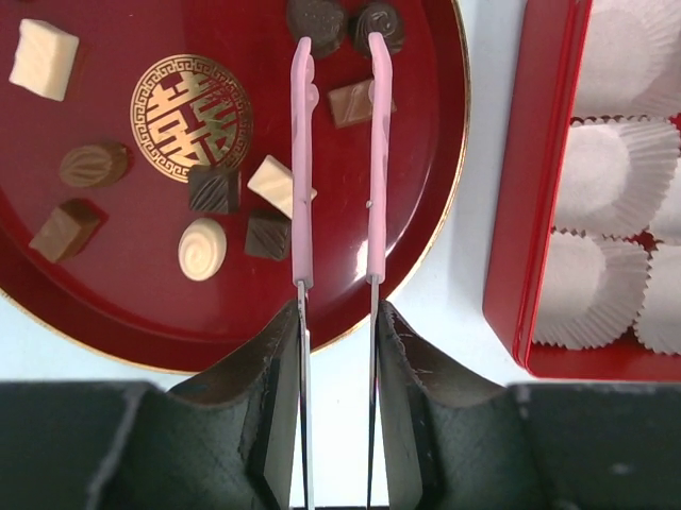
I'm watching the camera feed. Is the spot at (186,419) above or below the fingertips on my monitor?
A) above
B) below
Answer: B
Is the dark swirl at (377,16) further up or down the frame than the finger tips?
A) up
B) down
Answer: A
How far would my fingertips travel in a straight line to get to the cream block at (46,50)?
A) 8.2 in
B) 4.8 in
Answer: A
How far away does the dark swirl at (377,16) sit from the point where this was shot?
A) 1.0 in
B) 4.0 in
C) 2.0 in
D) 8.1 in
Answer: D
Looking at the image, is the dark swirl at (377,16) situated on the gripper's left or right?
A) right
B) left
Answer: A
